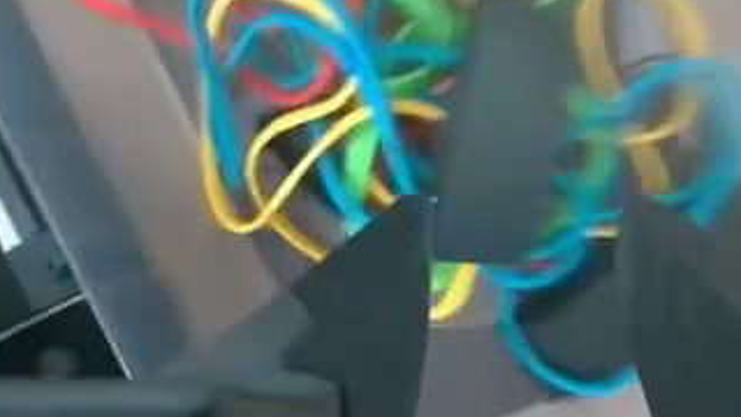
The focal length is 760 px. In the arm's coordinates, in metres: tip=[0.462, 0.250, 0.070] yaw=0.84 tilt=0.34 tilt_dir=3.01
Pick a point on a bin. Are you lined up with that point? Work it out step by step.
Bin: at (19, 19)
Where the gripper would land: (548, 184)
Gap right in the picture ~ -0.142 m
Gap up in the picture ~ 0.034 m
Picture right, in the arm's axes = (cos(yaw), sin(yaw)) = (cos(0.84), sin(0.84)) = (0.667, 0.745)
Picture up, in the arm's axes = (-sin(yaw), cos(yaw)) = (-0.745, 0.667)
Move = gap right * picture right + gap up * picture up = -0.142 * (0.667, 0.745) + 0.034 * (-0.745, 0.667) = (-0.120, -0.083) m
Goal = tip + move = (0.462, 0.250) + (-0.120, -0.083) = (0.342, 0.167) m
Length of the move = sqrt((-0.120)**2 + (-0.083)**2) = 0.146 m
Lined up (within 0.02 m)? 0.146 >= 0.02, so no
